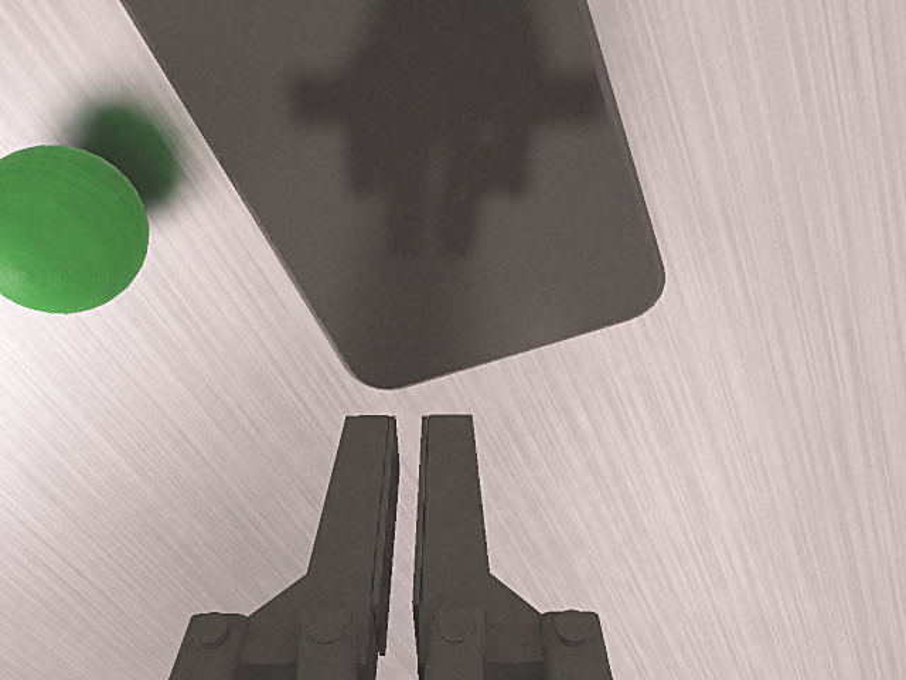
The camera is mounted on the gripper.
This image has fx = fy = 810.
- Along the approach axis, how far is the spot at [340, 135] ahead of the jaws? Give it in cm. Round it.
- 4 centimeters
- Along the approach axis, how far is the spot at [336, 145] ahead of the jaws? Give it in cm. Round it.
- 4 centimeters
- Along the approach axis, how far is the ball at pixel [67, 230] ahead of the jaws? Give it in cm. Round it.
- 2 centimeters
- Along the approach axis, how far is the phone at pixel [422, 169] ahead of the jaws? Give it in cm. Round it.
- 4 centimeters
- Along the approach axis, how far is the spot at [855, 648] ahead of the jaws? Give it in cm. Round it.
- 4 centimeters
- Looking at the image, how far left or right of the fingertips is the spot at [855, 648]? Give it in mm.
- right 135 millimeters
